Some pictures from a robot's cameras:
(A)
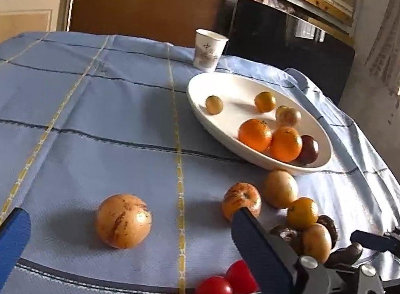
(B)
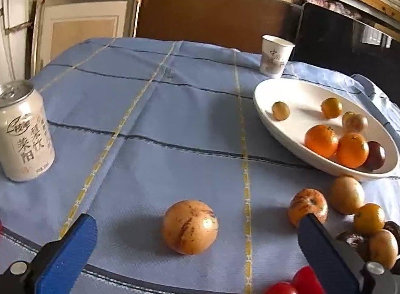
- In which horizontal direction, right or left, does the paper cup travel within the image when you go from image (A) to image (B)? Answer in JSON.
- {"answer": "right"}
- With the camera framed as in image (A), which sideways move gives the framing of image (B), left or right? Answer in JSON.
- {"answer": "left"}
